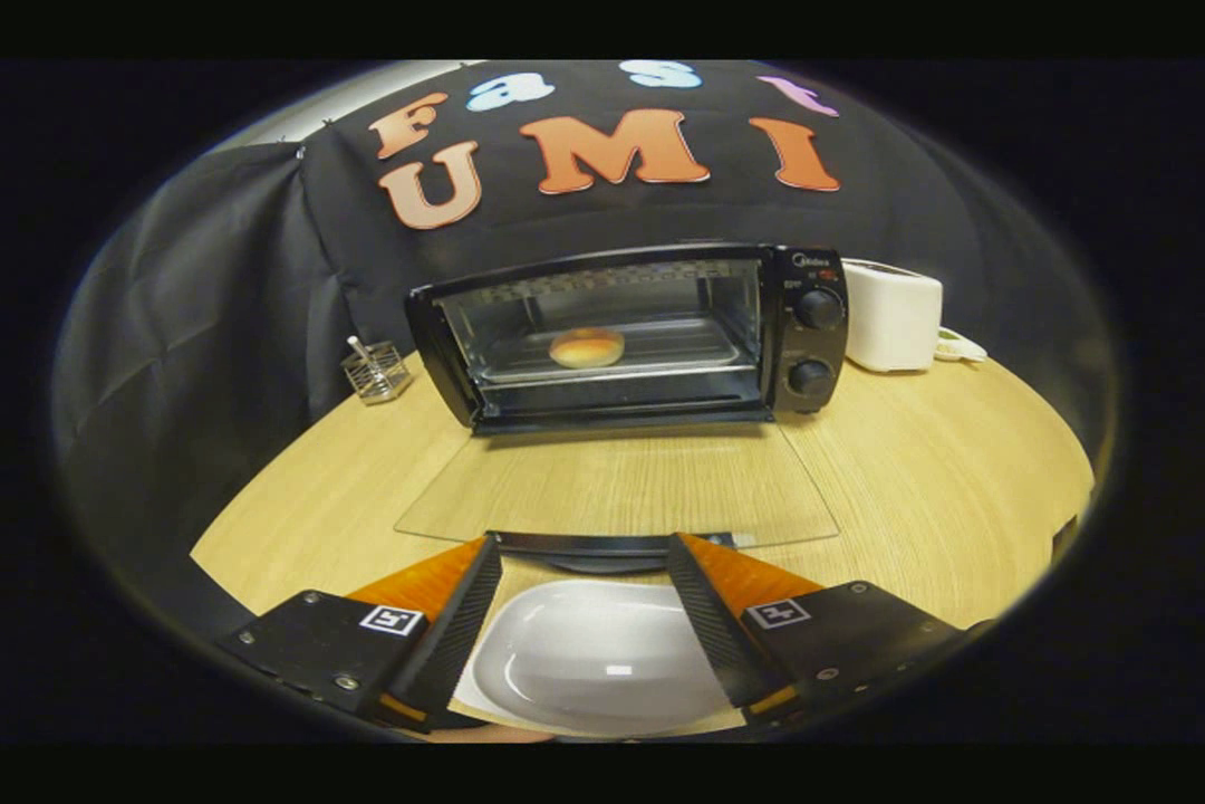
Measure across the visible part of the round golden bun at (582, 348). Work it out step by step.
Actual span ≈ 7.3 cm
Endpoints: (549, 351), (623, 346)
Apparent span = √((623 - 549)² + (351 - 346)²) = 74 px
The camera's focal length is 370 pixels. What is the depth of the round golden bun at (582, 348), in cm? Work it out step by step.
Distance from the camera = focal length · actual span / apparent span = 370 · 7.3 / 74 = 36.5 cm
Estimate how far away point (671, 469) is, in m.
0.313
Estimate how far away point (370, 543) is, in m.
0.288
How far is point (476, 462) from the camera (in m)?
0.375
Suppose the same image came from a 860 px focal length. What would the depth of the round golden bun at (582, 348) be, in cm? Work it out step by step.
Distance from the camera = focal length · actual span / apparent span = 860 · 7.3 / 74 = 84.8 cm
